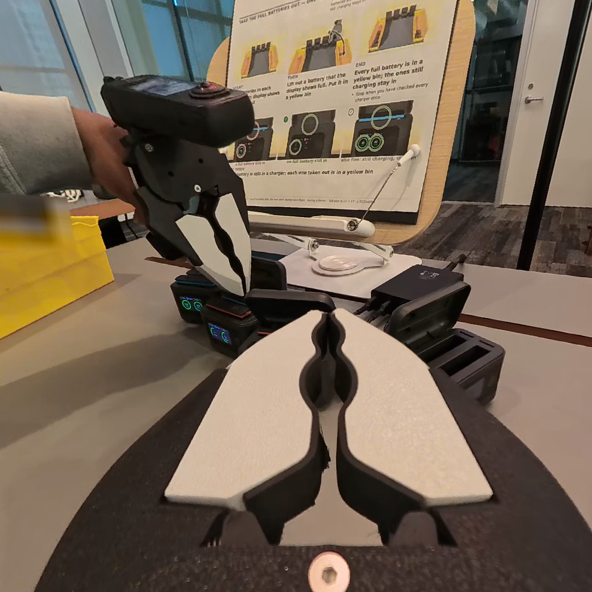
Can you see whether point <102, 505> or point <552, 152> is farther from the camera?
point <552, 152>

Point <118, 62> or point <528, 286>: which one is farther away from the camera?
point <118, 62>

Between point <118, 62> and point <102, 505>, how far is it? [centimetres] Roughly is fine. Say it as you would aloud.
four hundred seventy-three centimetres

